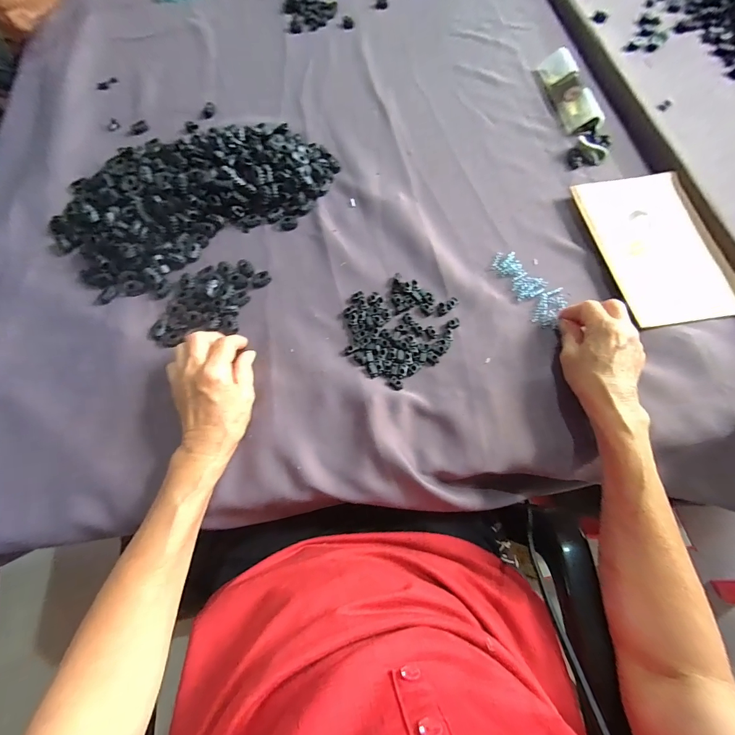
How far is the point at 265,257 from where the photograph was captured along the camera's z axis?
443mm

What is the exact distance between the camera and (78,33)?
23.79 inches

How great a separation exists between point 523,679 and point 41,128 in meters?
0.860

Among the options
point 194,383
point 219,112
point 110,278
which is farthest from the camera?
point 219,112

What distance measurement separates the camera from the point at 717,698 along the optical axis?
0.251 metres

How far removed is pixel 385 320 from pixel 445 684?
0.311 metres

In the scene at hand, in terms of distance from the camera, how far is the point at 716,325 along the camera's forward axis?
40.5 cm

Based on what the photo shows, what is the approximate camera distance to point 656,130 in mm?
498

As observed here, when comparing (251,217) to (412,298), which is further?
(251,217)

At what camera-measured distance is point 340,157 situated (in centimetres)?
50.3

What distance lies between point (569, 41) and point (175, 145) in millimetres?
660

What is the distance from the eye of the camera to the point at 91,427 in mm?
353

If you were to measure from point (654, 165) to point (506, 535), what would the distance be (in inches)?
21.72

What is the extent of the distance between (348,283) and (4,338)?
14.90 inches

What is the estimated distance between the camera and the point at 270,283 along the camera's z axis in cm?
42.8

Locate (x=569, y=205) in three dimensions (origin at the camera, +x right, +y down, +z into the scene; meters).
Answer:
(0.264, -0.212, 0.466)

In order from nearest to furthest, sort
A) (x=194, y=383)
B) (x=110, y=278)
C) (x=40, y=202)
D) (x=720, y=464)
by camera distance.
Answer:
(x=194, y=383) < (x=720, y=464) < (x=110, y=278) < (x=40, y=202)

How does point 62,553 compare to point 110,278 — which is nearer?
point 110,278

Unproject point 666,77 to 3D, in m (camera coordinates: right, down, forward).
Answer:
(0.465, -0.450, 0.553)

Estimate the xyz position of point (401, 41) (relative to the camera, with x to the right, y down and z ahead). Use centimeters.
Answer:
(5.8, -55.8, 61.1)

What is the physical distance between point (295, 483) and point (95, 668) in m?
0.175

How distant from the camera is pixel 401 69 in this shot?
58.4 centimetres
